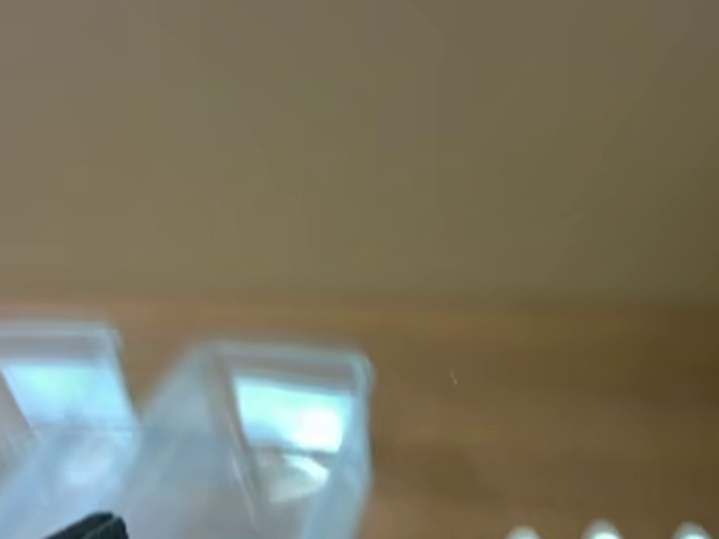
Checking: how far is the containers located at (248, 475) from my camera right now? About 50.5cm from the camera.
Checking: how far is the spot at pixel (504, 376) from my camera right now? About 56.2cm from the camera.
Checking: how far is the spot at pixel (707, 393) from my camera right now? About 51.4cm from the camera.
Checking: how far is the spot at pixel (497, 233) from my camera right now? About 61.1cm from the camera.
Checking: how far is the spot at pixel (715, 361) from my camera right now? About 54.3cm from the camera.
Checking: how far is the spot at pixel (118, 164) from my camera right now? About 65.4cm from the camera.
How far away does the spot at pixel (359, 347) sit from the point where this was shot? Its depth is about 61.8cm.
